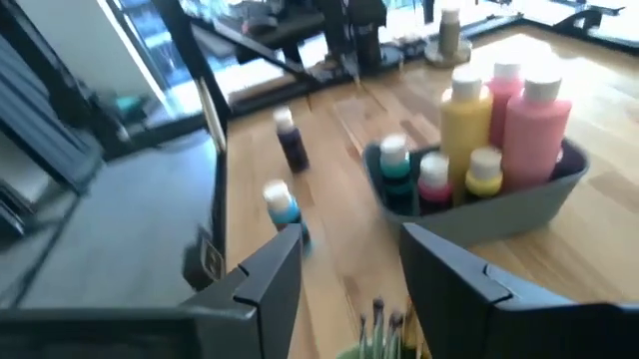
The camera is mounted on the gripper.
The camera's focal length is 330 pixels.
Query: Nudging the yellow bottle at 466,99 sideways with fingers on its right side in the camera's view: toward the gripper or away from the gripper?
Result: Toward the gripper
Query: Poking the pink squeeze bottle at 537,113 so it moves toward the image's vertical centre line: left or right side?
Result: Right
